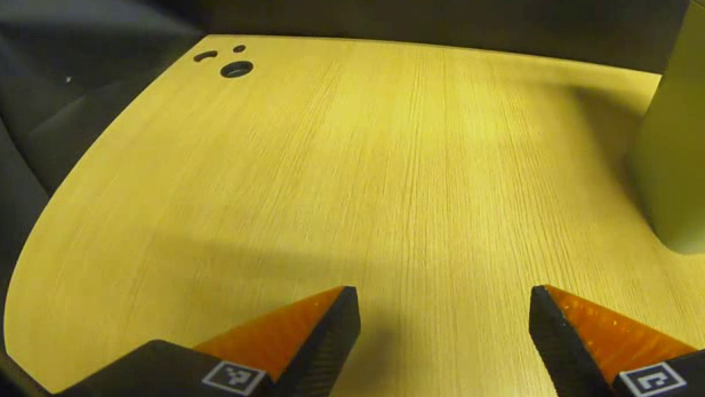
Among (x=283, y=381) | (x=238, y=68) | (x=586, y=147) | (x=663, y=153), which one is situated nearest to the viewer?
(x=283, y=381)

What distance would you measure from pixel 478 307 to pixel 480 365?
5.8 centimetres

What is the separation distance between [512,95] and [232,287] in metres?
0.472

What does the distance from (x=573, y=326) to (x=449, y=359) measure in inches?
6.73

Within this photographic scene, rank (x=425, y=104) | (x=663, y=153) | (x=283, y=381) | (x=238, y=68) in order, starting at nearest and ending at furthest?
(x=283, y=381) < (x=663, y=153) < (x=425, y=104) < (x=238, y=68)

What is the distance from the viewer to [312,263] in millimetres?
322

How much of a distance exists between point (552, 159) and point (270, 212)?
32.7 centimetres

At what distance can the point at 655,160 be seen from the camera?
300 mm

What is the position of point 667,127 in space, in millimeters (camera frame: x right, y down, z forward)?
(317, -69, 271)

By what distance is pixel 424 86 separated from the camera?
514 millimetres

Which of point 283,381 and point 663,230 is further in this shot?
point 663,230

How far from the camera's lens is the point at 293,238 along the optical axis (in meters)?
0.342

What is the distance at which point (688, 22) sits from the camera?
20.5 cm

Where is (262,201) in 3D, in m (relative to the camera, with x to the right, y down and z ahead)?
(-0.093, 0.007, 0.373)

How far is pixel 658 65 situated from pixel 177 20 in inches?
37.69

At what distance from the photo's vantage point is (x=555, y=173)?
0.379 metres

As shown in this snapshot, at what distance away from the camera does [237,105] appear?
1.620 feet

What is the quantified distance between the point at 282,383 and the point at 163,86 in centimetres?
59.9

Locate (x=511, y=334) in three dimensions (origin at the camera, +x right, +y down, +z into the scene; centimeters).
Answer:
(11.5, 12.9, 26.0)

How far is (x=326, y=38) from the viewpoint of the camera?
622mm

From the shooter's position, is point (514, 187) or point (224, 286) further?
point (514, 187)

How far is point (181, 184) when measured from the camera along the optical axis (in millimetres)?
390

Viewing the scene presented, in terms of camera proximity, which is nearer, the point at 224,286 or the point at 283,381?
the point at 283,381
